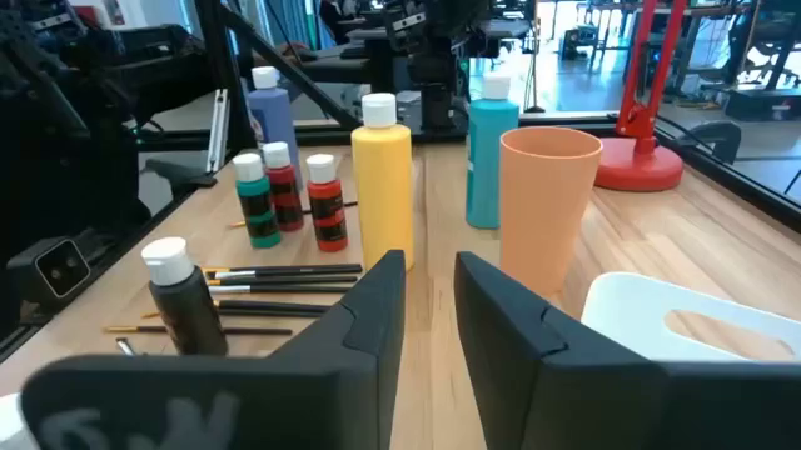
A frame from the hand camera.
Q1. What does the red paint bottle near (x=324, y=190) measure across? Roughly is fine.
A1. 31 millimetres

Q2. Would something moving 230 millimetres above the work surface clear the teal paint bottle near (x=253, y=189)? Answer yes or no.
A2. Yes

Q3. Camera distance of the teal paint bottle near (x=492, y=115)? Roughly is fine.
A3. 391 millimetres

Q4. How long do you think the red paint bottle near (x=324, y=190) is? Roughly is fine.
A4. 102 millimetres

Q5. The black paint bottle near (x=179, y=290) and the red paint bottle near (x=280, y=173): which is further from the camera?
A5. The red paint bottle

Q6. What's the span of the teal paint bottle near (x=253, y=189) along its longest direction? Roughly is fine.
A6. 100 millimetres

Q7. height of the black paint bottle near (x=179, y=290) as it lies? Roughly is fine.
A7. 100 millimetres

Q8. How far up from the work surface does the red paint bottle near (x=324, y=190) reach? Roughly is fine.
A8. 96 millimetres

